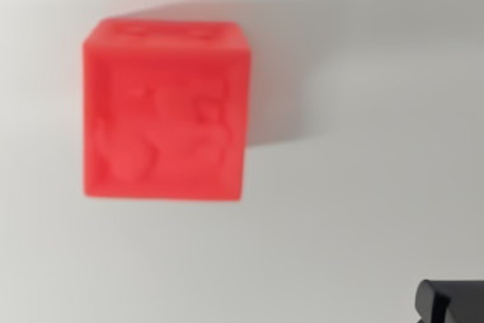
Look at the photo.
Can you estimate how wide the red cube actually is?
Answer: 5.2 cm
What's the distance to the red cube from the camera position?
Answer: 20.5 cm
